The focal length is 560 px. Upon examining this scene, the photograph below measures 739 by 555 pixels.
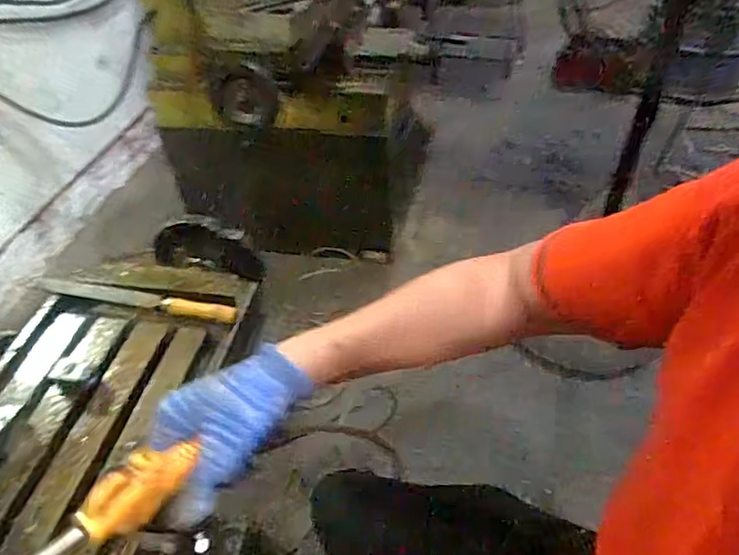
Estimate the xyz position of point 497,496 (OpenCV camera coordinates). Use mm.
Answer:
(155, 267, 686)

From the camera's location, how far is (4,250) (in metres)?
1.82

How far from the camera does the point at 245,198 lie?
5.670 feet

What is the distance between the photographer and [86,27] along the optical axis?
6.765 ft

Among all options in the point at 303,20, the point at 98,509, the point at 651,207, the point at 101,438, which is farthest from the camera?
the point at 303,20

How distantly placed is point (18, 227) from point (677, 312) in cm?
206.5

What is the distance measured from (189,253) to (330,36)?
0.69 metres

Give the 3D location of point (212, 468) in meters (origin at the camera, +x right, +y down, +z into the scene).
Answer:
(-0.094, 0.113, 0.327)

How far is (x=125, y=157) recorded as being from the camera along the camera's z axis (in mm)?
2319

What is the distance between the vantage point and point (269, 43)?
1.23 meters

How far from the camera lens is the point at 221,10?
1299 millimetres

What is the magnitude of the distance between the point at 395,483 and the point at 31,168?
1.77 metres

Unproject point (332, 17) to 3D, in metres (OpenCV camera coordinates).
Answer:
(-0.081, -0.563, 1.203)

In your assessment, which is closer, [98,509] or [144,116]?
[98,509]

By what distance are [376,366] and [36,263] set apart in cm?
191.8

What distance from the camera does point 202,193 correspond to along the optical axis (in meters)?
1.78

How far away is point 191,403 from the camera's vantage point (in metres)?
0.35

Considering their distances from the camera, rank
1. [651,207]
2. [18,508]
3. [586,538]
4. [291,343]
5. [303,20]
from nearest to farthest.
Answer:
1. [651,207]
2. [291,343]
3. [18,508]
4. [586,538]
5. [303,20]

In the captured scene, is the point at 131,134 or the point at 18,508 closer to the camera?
the point at 18,508

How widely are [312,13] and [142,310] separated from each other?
31.69 inches

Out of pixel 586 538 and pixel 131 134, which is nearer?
pixel 586 538

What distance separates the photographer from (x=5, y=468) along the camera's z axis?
1.566 ft

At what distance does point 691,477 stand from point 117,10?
239.4 centimetres
